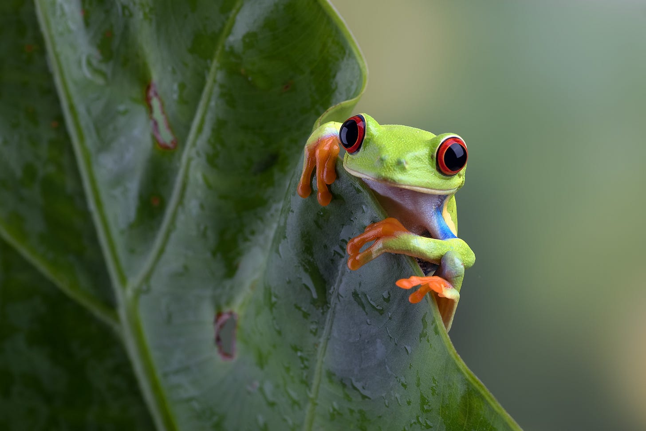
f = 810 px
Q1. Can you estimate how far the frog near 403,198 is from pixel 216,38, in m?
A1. 0.042m

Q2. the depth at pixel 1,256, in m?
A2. 0.132m

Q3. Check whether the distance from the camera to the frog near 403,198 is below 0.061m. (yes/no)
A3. no

